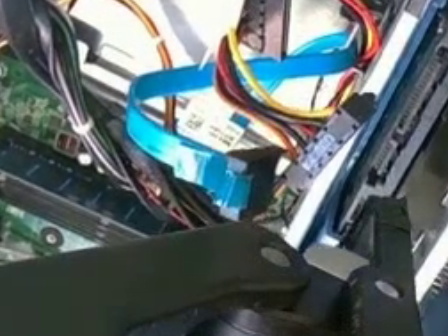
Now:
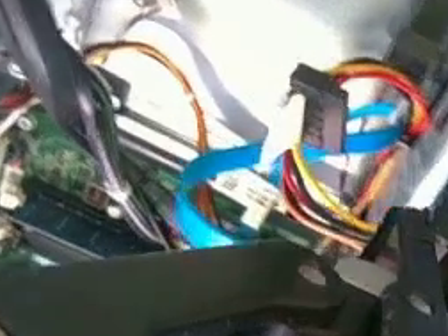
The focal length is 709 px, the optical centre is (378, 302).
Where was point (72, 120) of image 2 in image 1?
[32, 48]
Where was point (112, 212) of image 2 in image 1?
[83, 159]
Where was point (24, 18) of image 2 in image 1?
out of view
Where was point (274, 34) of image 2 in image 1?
out of view
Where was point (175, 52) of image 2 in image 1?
out of view
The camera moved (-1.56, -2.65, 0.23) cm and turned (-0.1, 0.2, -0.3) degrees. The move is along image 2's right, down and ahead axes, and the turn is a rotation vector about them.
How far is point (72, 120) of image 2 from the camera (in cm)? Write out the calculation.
Same point in image 1: (32, 48)
Lens distortion: too large to triangulate
Estimated depth ~ 23.5 cm
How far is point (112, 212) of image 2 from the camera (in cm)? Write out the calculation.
Same point in image 1: (83, 159)
Lens distortion: small
With the camera's turn undone = (83, 159) rotated by (0.1, -0.2, 0.3) degrees = (81, 156)
Parallax in y = 156 - 212 = -56 px
Pixels from centre = 156 - 302 = -146 px
Depth = (focal length * move down - pixels from centre * move ahead) / parallax = (709 * (-2.65) - (-146) * 0.23) / (-56) = (-1878.85 - (-33.58)) / (-56) = -1845.27 / (-56) = 33.0 cm
